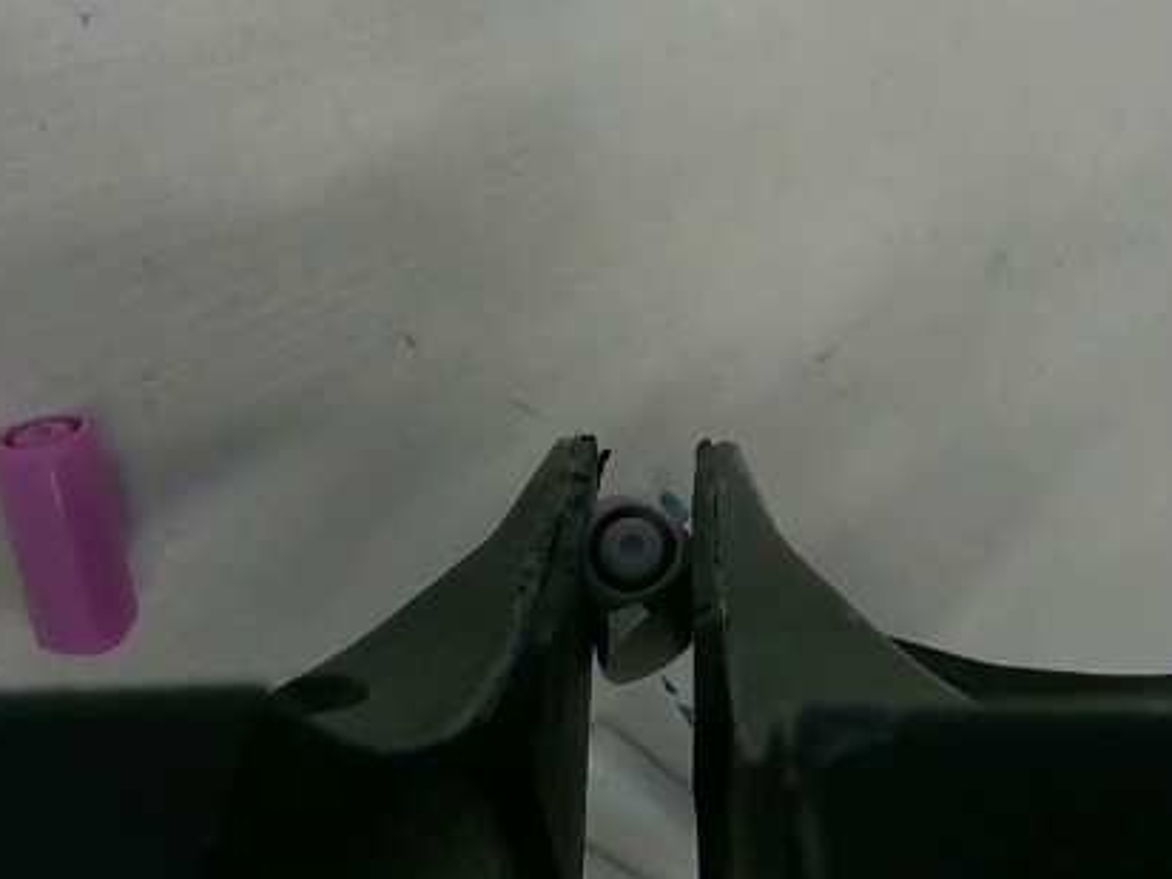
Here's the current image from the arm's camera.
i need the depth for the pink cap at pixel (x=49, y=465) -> About 14.0 centimeters.
